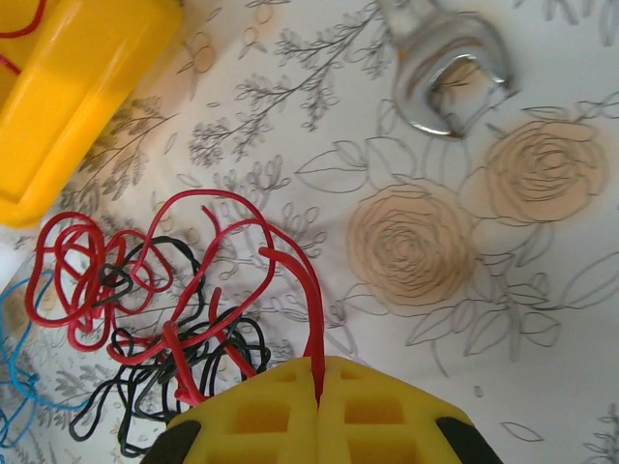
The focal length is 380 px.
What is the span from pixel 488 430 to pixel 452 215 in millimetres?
65

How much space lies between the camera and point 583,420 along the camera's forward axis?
0.322ft

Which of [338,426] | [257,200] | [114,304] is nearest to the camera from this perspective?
[338,426]

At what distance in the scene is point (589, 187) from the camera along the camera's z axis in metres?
0.091

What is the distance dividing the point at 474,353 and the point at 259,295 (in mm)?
76

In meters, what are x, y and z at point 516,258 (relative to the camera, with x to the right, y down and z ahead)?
(0.055, 0.007, 0.101)

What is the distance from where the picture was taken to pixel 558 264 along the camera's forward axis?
0.317ft

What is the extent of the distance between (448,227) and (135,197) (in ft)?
0.453

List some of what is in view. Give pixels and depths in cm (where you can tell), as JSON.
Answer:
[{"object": "black cable", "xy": [261, 338]}, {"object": "wrench", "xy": [446, 60], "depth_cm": 9.7}]

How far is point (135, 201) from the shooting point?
0.174 metres

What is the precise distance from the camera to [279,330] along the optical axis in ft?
0.470

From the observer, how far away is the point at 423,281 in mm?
114

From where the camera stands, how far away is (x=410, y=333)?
0.388 feet

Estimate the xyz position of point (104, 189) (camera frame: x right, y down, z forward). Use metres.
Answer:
(-0.102, -0.021, 0.185)

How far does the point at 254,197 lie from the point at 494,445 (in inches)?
4.37

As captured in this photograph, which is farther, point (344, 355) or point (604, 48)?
point (344, 355)

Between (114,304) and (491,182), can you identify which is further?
(114,304)

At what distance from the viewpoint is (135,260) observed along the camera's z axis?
18.0cm
